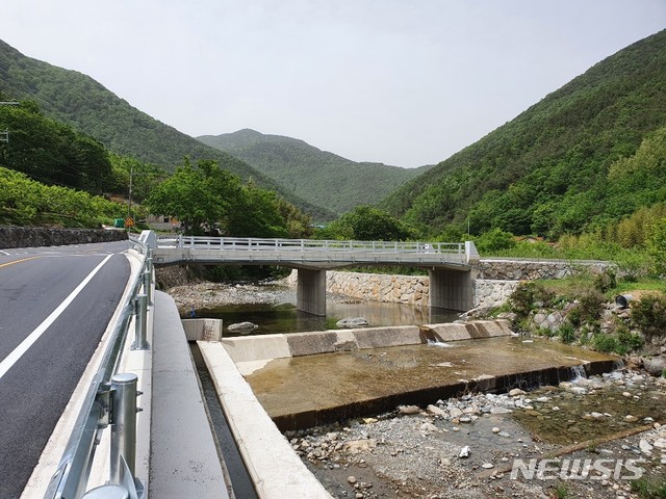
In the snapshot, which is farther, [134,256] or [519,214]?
[519,214]

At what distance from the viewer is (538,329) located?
2030 cm

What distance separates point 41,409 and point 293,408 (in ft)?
19.9

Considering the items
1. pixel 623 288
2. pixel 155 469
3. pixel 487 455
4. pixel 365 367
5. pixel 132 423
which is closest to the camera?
pixel 132 423

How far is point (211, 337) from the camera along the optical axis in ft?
45.5

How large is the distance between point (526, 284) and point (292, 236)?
146 ft

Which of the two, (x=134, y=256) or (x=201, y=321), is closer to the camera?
(x=201, y=321)

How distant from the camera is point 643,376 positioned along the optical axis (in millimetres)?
14133

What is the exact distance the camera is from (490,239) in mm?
46594

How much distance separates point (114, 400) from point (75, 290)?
9.90 metres

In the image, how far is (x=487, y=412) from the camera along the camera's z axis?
420 inches

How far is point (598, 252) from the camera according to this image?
111 feet

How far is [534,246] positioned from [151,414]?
41578 millimetres

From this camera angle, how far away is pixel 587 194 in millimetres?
57969

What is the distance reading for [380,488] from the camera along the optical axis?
7.04 metres

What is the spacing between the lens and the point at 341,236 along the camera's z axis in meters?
60.6

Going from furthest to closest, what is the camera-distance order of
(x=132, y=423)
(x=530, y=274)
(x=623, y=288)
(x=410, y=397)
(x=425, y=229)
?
(x=425, y=229)
(x=530, y=274)
(x=623, y=288)
(x=410, y=397)
(x=132, y=423)

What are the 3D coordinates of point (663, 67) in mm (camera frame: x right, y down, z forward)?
(59649, -32972, 77625)

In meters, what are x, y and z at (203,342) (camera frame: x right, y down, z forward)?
(-4.04, 2.90, 13.40)

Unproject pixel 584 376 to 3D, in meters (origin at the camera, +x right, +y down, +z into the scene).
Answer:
(8.21, 4.16, 14.05)

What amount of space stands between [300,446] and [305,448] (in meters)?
0.13

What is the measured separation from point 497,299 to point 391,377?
17452mm

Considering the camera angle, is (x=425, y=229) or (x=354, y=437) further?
(x=425, y=229)
